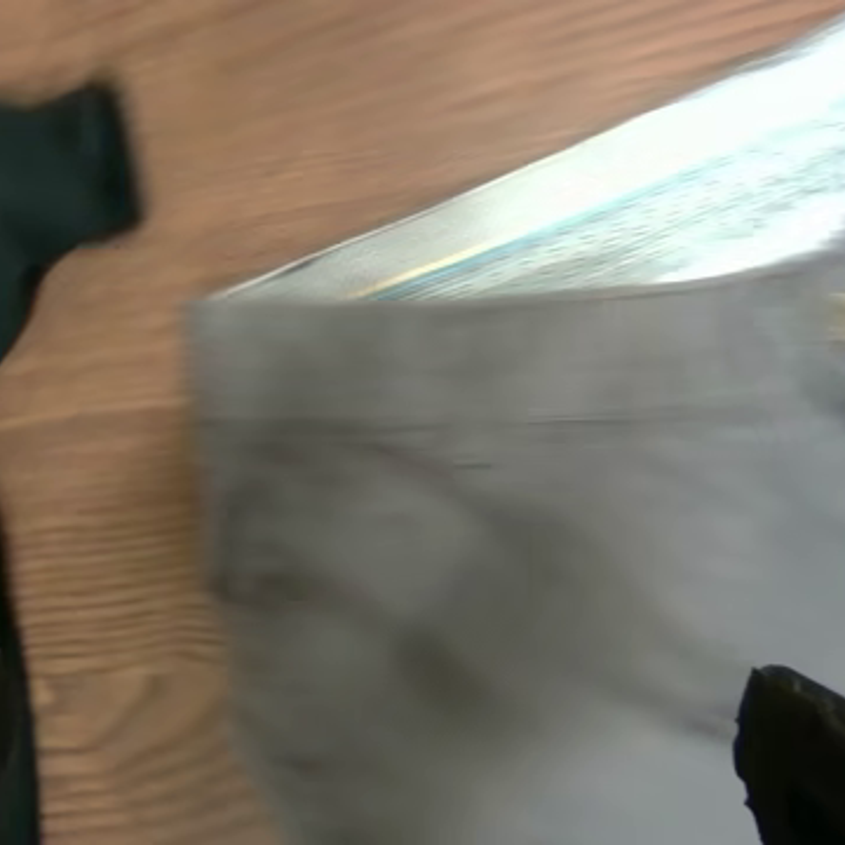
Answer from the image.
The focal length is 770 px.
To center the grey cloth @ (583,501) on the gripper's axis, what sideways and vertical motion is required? Move 65 mm to the right and 57 mm down.
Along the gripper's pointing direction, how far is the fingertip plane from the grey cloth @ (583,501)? The grey cloth @ (583,501) is 138 mm ahead.
